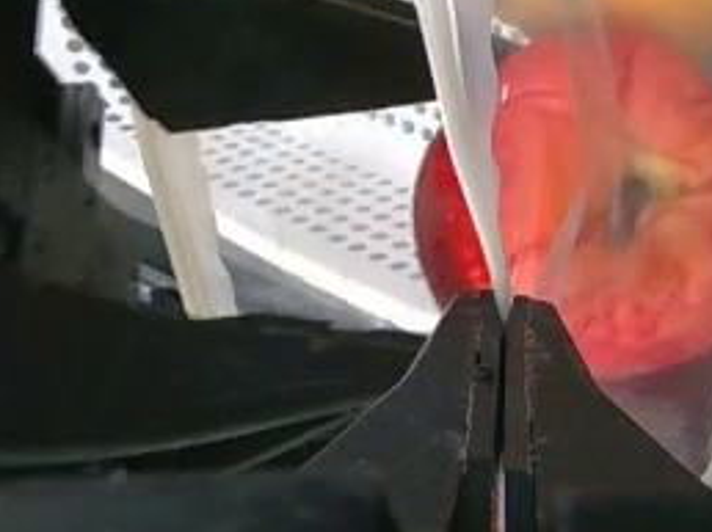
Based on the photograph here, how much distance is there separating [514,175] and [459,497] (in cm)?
7.5

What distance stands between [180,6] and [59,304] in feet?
0.219

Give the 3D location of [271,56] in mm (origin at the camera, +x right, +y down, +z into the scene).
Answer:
(-15, -38, 196)

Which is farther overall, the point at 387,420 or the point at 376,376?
the point at 376,376

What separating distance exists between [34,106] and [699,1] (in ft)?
0.343

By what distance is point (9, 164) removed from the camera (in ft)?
0.544

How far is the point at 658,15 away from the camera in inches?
6.22

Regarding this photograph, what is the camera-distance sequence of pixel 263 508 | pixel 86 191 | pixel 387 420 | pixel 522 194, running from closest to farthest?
1. pixel 263 508
2. pixel 387 420
3. pixel 522 194
4. pixel 86 191

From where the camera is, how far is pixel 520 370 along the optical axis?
0.111 metres

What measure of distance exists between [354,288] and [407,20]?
0.716 ft

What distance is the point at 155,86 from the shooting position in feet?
0.677

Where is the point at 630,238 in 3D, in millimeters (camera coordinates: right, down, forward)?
(41, -4, 156)

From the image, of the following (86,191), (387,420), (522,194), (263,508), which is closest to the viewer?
(263,508)

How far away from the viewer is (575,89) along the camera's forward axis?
15.3 centimetres

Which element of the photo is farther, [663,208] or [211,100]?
[211,100]

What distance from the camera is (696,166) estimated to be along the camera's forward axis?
0.162 meters

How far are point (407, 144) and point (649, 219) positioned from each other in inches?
12.81

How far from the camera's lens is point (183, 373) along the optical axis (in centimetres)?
14.6

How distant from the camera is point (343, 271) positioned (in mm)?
406

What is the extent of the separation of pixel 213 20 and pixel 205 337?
0.062 m

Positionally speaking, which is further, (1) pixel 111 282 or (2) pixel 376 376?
(1) pixel 111 282

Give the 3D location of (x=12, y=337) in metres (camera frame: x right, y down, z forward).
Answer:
(-0.037, 0.008, 0.127)

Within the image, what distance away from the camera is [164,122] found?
0.727 feet
